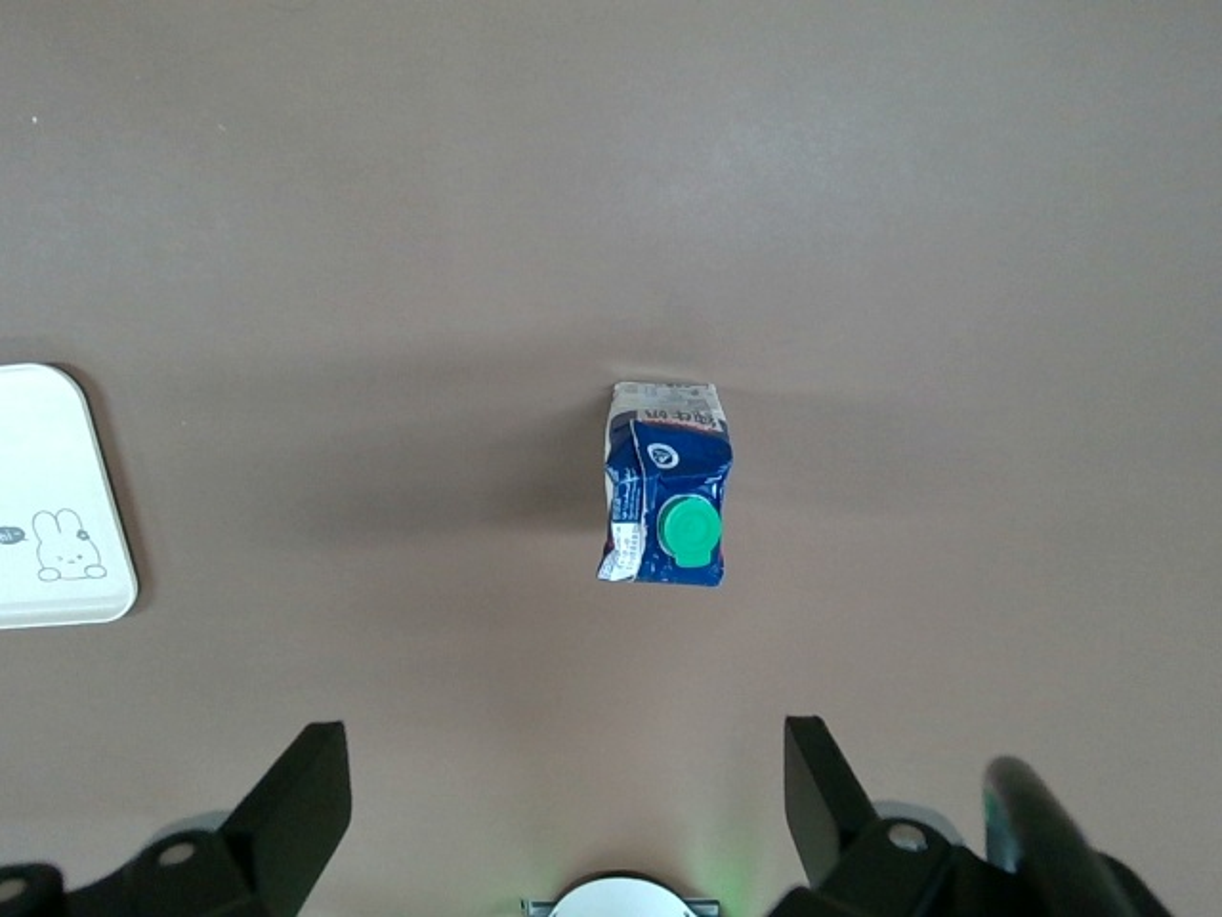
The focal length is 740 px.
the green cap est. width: 0.031 m
